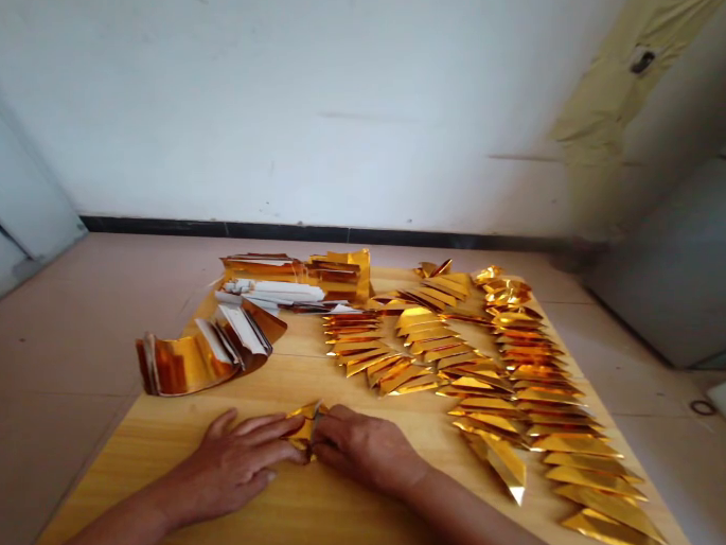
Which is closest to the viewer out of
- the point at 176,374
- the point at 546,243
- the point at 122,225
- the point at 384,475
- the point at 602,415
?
the point at 384,475

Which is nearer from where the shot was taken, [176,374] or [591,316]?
[176,374]

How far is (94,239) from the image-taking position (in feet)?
5.254

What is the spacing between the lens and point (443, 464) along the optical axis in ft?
1.147

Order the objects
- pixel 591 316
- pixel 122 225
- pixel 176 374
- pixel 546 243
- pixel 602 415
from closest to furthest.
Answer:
pixel 176 374 < pixel 602 415 < pixel 591 316 < pixel 122 225 < pixel 546 243

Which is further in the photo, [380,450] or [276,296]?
[276,296]

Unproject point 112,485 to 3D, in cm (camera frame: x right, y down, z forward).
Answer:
(-25.2, 28.5, 29.6)

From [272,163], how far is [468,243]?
1.154 meters

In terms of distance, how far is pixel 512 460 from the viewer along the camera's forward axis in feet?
1.186

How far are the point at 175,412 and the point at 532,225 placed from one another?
5.900ft

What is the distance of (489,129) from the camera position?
4.672 ft

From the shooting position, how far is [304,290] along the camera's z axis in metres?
0.511

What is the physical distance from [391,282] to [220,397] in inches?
15.30

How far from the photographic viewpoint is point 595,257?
1609 millimetres

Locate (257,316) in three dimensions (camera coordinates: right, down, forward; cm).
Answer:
(-16.3, 8.8, 49.3)

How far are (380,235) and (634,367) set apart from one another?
1.228m

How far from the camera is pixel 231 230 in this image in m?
1.711

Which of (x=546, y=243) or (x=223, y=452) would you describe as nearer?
(x=223, y=452)

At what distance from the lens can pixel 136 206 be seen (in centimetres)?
153.0

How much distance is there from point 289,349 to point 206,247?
1691 millimetres

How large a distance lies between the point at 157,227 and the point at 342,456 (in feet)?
5.773

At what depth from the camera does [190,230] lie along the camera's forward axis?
5.411 ft

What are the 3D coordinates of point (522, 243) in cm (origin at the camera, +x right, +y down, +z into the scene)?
(83.0, -19.5, 185.9)
